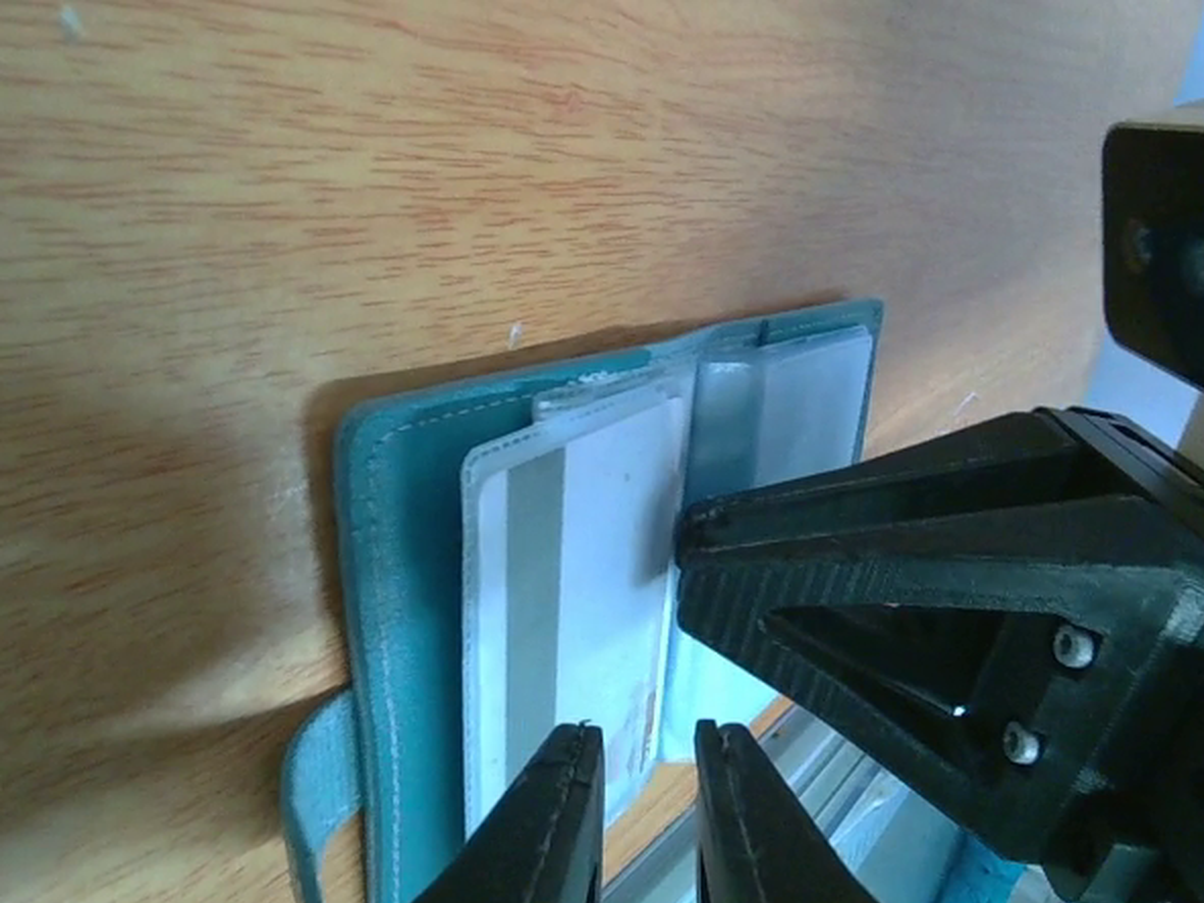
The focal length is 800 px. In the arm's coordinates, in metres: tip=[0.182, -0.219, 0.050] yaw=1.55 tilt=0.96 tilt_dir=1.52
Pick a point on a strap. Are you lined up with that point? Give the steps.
Strap: at (318, 775)
Where the gripper would land if lowered vertically: (467, 664)
Error right in the picture ≈ -0.019 m
Error up in the picture ≈ -0.011 m
Picture right, in the arm's axes = (cos(yaw), sin(yaw)) = (cos(1.55), sin(1.55)) = (0.021, 1.000)
Picture up, in the arm's axes = (-sin(yaw), cos(yaw)) = (-1.000, 0.021)
Move = error right × picture right + error up × picture up = -0.019 × (0.021, 1.000) + (-0.011) × (-1.000, 0.021) = (0.011, -0.019) m
Goal = tip + move = (0.182, -0.219) + (0.011, -0.019) = (0.193, -0.238) m
Distance to move = √(0.011² + (-0.019)²) = 0.022 m
Lined up (within 0.02 m)? 0.022 ≥ 0.02, so no
